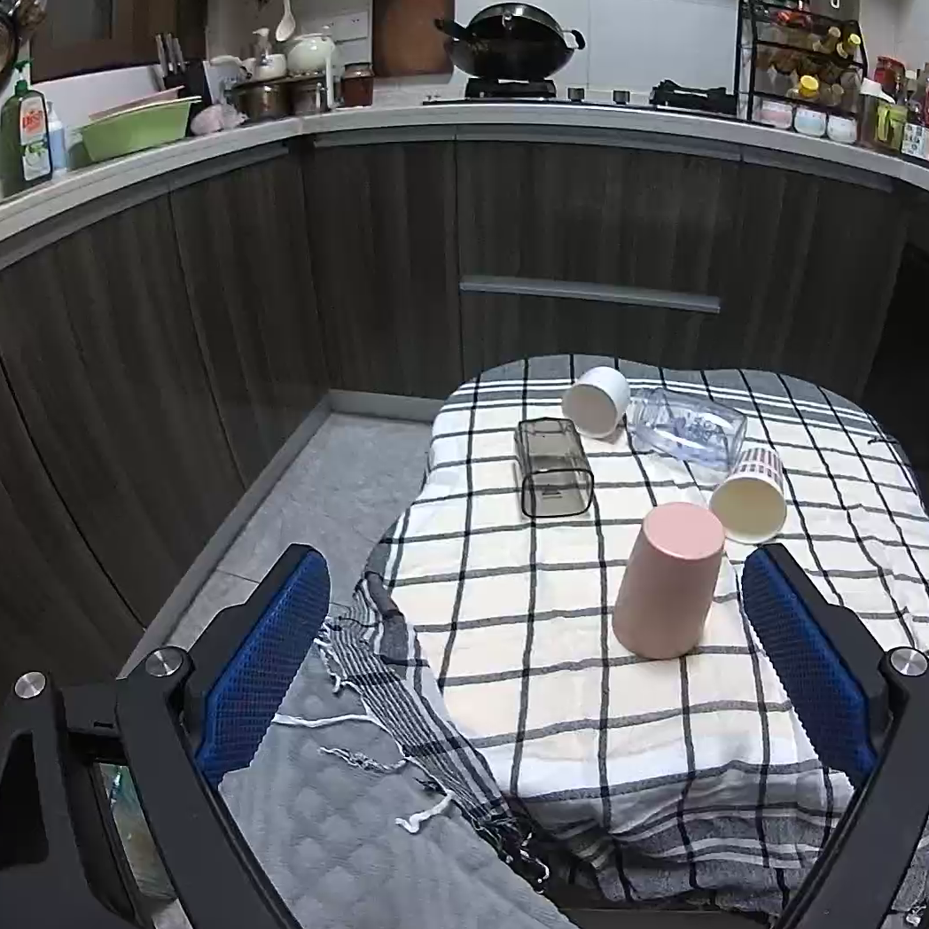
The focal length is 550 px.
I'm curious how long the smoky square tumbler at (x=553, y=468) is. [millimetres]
101
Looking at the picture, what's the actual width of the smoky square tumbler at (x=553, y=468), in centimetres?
6.5
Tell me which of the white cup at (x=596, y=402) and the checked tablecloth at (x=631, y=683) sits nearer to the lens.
checked tablecloth
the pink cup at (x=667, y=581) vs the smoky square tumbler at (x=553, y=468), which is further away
smoky square tumbler
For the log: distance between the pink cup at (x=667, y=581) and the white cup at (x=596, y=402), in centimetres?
29.0
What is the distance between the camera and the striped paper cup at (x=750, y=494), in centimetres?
46.7
